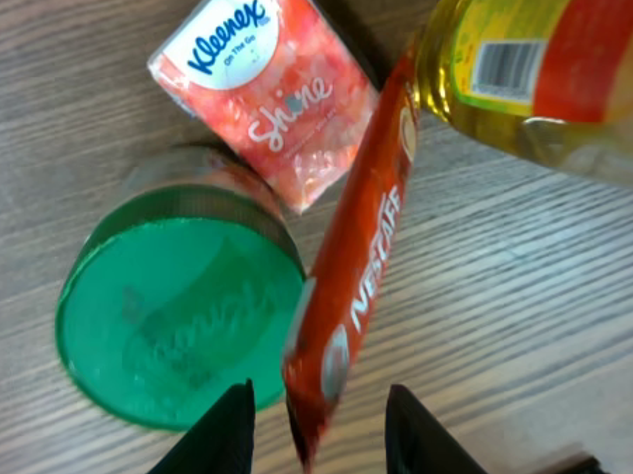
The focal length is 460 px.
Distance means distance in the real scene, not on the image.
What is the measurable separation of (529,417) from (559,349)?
0.051m

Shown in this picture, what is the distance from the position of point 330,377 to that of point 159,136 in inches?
5.05

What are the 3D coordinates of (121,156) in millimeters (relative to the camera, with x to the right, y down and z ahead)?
(-75, -31, 176)

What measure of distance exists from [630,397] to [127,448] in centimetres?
31.6

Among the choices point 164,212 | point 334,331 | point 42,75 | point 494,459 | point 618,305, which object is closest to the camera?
point 334,331

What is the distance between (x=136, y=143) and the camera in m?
0.175

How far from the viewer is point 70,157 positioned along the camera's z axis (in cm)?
17.2

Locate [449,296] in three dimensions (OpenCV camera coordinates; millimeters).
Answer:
(69, 31, 236)

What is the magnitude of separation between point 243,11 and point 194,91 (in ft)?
0.097

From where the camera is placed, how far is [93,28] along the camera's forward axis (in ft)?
0.517

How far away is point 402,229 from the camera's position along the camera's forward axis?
0.703 ft

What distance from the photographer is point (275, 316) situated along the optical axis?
12.1 centimetres

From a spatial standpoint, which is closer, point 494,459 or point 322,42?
point 322,42

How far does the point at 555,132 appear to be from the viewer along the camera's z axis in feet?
0.390

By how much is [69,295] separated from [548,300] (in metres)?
0.238

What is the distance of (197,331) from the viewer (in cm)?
11.8

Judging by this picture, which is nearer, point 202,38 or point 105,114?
point 202,38

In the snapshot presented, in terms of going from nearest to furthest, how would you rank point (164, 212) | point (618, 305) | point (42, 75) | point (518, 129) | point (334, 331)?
point (334, 331)
point (164, 212)
point (518, 129)
point (42, 75)
point (618, 305)

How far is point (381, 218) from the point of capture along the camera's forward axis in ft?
0.368

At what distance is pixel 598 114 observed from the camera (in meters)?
0.103

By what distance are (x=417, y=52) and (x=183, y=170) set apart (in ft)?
0.341

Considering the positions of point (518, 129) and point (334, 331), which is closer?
point (334, 331)

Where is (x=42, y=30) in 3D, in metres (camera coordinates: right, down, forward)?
(-0.093, -0.071, 0.155)
